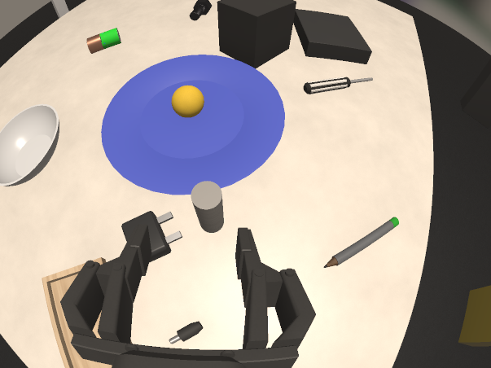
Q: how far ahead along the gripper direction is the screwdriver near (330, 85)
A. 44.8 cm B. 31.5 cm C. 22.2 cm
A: C
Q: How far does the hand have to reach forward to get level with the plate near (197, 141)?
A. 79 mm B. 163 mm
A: B
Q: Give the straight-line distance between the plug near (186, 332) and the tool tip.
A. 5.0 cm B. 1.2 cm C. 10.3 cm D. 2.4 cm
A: C
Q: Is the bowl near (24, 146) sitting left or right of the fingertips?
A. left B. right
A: A
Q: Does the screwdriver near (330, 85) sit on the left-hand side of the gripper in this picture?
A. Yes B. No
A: B
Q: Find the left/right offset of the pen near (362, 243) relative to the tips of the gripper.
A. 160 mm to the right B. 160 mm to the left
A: A
